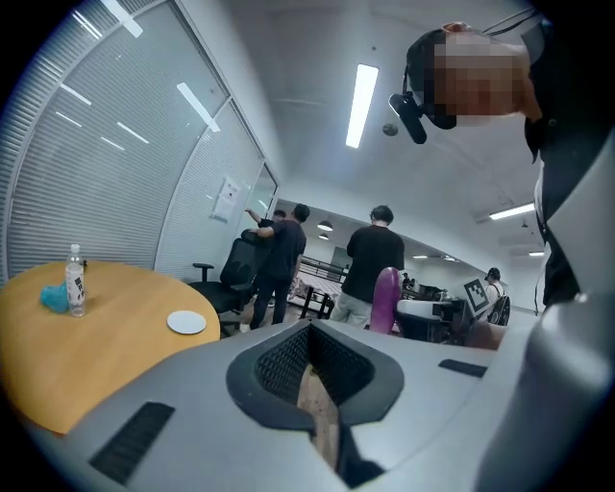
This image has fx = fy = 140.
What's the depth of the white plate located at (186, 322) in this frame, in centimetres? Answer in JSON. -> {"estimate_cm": 43.6}
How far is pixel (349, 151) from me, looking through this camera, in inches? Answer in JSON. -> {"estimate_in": 99.6}
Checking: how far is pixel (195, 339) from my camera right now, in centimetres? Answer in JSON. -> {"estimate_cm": 38.3}
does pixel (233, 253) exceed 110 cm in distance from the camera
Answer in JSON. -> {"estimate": true}
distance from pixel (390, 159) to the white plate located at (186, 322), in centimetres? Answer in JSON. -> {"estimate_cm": 350.3}
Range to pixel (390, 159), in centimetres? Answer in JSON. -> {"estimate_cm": 237.7}
